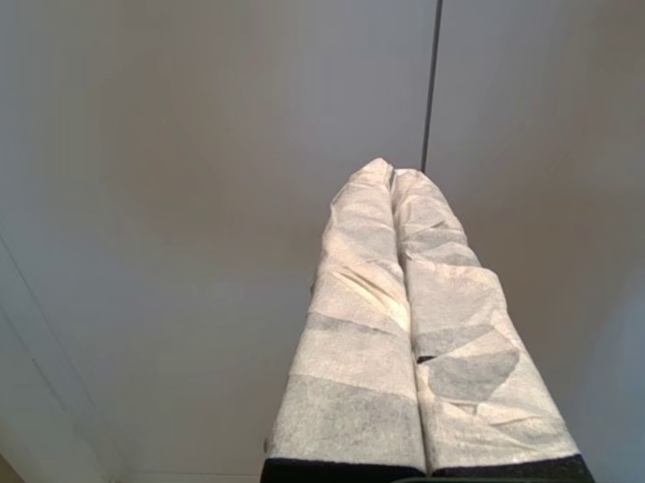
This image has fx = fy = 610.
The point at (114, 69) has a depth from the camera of 23 inches.
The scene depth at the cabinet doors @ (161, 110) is 25 inches.
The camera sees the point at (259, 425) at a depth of 42 inches.
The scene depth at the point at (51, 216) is 29 inches.
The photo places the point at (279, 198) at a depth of 28 inches.
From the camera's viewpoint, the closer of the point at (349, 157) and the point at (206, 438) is the point at (349, 157).
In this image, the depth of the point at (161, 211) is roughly 29 inches.
